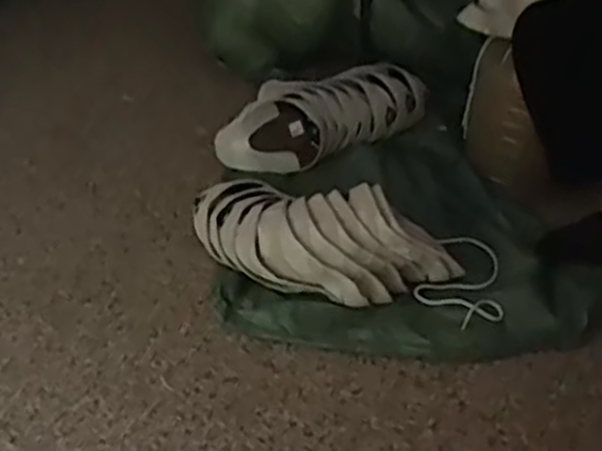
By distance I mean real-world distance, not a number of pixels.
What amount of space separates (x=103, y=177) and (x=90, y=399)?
600 mm

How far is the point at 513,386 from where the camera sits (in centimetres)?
114.7

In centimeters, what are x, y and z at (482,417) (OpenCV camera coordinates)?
(25.2, 26.7, 109.8)

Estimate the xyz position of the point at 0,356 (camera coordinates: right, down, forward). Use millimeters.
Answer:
(-456, 199, 1193)

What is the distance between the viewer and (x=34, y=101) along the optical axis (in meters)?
1.910

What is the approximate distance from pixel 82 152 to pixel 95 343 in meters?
0.598

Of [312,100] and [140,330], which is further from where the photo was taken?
[312,100]

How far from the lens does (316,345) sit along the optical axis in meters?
1.218

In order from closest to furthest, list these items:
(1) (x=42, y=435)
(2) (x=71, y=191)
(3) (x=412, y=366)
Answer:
1. (1) (x=42, y=435)
2. (3) (x=412, y=366)
3. (2) (x=71, y=191)

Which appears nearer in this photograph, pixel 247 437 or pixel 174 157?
pixel 247 437

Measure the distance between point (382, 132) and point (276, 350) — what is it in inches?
26.49

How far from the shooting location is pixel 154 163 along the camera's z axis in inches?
65.03

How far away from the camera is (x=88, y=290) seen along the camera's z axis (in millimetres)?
1326

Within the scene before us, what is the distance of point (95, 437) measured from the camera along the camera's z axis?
3.554ft

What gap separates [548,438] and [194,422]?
0.497 meters

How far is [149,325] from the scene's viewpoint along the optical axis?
49.42 inches

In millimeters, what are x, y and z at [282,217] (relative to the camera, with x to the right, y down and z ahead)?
(-30, -13, 1266)

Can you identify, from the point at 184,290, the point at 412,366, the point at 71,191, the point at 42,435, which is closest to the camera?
the point at 42,435

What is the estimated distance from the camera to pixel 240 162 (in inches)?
64.69

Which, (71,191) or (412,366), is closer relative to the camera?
(412,366)

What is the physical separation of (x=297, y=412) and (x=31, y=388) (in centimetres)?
39.1

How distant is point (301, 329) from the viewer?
1237mm

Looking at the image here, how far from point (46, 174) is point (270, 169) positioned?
46.5cm
